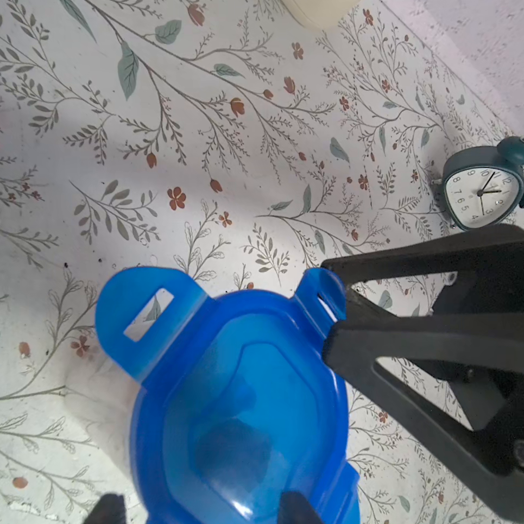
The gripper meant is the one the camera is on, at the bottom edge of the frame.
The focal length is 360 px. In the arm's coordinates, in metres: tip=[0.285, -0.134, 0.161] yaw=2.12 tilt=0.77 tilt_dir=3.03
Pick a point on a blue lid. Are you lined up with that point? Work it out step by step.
Blue lid: pixel (240, 433)
Spot straight below the gripper: (211, 511)
Error right in the image ≈ 0.022 m
Error up in the image ≈ 0.013 m
Image right, in the arm's axes = (cos(yaw), sin(yaw)) = (cos(2.12), sin(2.12)) = (-0.522, 0.853)
Image up, in the arm's axes = (-sin(yaw), cos(yaw)) = (-0.853, -0.522)
Move = error right · image right + error up · image up = 0.022 · (-0.522, 0.853) + 0.013 · (-0.853, -0.522) = (-0.023, 0.012) m
Target = tip + move = (0.285, -0.134) + (-0.023, 0.012) = (0.262, -0.122) m
Distance to move = √((-0.023)² + 0.012²) = 0.026 m
Lined up (within 0.02 m)? 0.026 ≥ 0.02, so no
